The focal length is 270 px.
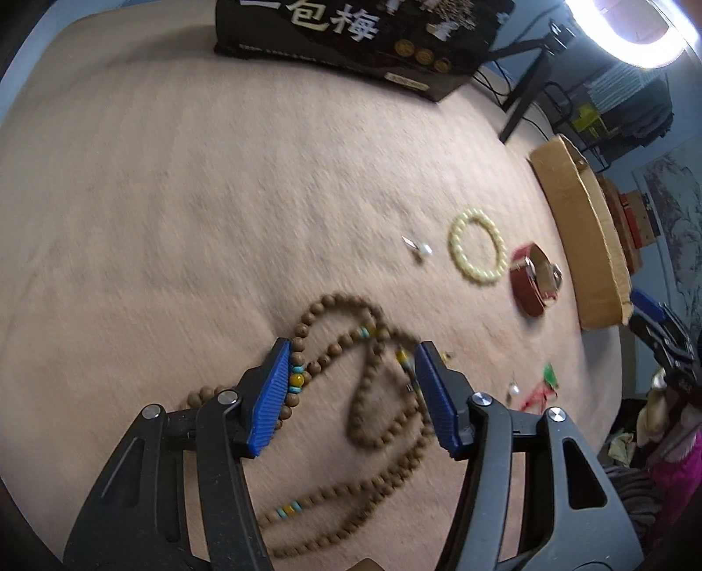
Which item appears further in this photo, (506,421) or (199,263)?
(199,263)

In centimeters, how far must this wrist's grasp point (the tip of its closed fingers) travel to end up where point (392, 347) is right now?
2.3

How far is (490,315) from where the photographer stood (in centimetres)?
17.6

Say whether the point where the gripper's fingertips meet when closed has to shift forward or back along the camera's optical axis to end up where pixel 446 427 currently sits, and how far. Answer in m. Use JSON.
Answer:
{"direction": "back", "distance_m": 0.059}

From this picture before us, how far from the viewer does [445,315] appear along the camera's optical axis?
15.9cm

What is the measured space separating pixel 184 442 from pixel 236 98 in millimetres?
191

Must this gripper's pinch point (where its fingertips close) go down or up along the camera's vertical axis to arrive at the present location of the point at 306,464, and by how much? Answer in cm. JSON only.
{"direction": "down", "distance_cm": 5.4}

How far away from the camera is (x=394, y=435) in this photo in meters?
0.125

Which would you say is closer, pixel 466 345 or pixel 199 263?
pixel 199 263

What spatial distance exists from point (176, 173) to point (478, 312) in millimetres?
206

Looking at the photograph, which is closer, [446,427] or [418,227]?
[446,427]

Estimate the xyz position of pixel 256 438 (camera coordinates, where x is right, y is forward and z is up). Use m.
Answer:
(-0.028, 0.065, -0.047)

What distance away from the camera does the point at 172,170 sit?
0.113m

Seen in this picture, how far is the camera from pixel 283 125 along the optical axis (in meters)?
0.148

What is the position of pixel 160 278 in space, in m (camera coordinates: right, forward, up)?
(-0.087, 0.101, 0.000)

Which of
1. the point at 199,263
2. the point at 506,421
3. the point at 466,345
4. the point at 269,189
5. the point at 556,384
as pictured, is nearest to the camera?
the point at 506,421

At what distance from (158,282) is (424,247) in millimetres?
147

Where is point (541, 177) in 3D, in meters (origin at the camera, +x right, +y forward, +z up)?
(0.258, 0.283, 0.136)

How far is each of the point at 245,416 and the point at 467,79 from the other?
0.310 metres

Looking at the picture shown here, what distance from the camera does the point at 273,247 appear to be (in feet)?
0.418

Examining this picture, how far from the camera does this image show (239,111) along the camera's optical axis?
13.8cm

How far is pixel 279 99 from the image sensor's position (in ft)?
0.503

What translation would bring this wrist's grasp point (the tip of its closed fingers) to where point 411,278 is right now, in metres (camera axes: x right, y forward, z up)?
(0.035, 0.025, 0.034)

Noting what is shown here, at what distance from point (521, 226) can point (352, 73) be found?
0.714 ft

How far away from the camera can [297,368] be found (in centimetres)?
11.4

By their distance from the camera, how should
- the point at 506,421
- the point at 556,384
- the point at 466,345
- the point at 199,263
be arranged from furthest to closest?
1. the point at 556,384
2. the point at 466,345
3. the point at 199,263
4. the point at 506,421

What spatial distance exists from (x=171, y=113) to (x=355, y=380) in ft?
0.633
